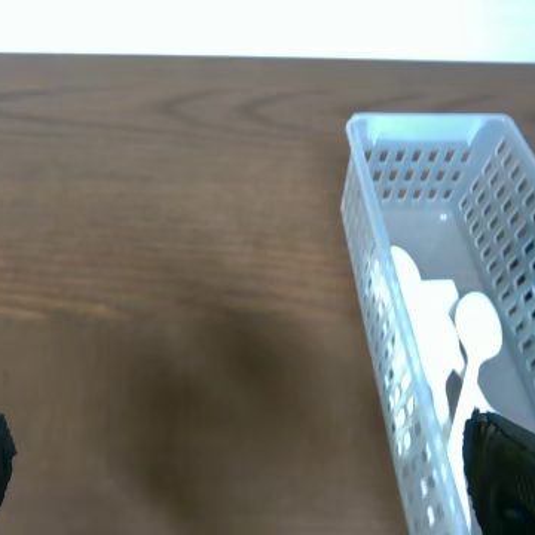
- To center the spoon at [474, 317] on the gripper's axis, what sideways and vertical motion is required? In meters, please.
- It's 0.182m right and 0.118m down.
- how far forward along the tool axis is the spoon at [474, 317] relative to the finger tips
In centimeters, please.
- 23.6cm from the fingertips.
